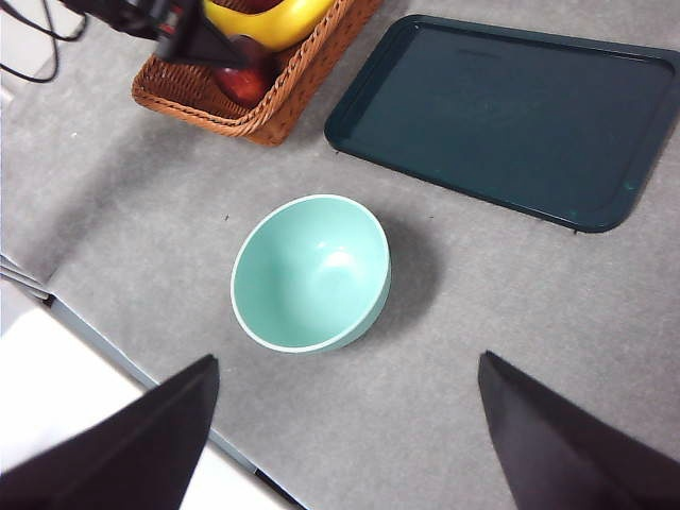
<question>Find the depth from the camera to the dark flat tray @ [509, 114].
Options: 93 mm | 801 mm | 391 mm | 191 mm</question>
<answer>391 mm</answer>
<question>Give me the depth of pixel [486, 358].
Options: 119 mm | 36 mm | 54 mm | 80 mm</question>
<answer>119 mm</answer>
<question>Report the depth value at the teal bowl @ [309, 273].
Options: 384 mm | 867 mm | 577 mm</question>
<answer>384 mm</answer>
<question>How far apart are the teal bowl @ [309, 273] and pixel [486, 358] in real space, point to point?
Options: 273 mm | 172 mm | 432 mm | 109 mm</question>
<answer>273 mm</answer>
